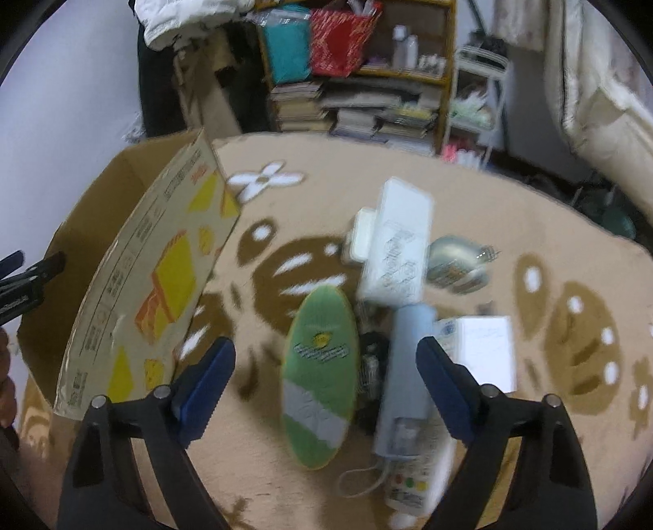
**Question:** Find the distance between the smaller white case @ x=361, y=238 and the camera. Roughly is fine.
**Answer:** It's about 20 cm away.

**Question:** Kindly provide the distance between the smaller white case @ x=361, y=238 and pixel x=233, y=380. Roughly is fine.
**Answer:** Roughly 16 cm.

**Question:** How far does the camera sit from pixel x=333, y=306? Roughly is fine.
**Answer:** Roughly 21 cm.

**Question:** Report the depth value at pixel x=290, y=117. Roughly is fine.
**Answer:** Estimated at 89 cm.

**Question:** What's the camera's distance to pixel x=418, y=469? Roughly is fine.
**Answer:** Maybe 12 cm.

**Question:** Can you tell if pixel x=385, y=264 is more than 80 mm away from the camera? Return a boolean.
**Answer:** True

